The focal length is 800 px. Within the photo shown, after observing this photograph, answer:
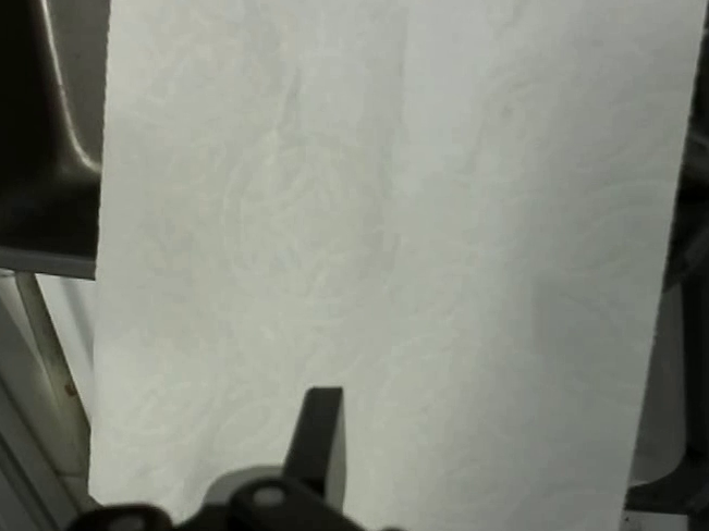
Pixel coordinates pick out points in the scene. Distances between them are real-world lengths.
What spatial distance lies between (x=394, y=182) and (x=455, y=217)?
0.071 feet

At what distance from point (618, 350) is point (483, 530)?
74 millimetres

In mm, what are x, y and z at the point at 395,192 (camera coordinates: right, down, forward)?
(12, -21, 233)

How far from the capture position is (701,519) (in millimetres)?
322

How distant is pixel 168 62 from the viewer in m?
0.250

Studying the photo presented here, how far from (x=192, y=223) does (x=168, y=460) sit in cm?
8.2

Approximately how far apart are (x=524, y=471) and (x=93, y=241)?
16.9 cm

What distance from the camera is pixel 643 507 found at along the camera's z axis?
31.5 centimetres

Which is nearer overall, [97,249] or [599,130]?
[599,130]

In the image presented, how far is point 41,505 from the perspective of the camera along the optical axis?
419 mm

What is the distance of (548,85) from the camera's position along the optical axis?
0.652 ft

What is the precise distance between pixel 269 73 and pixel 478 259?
0.083 m

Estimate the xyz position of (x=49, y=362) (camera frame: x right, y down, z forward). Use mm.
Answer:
(-152, 49, 409)

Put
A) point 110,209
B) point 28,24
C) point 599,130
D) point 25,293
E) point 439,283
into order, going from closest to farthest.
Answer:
point 599,130 → point 439,283 → point 110,209 → point 28,24 → point 25,293

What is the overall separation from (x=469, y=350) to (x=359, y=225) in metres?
0.050

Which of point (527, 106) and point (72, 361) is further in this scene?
point (72, 361)

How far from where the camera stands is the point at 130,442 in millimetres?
276

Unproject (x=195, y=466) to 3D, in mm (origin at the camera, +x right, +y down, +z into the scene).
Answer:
(-53, 68, 269)

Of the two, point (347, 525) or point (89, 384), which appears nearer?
point (347, 525)

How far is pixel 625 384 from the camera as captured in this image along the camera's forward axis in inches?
8.39

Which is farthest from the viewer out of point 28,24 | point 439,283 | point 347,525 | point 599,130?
point 28,24

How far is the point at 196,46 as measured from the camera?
9.70 inches

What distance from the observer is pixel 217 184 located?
0.252m
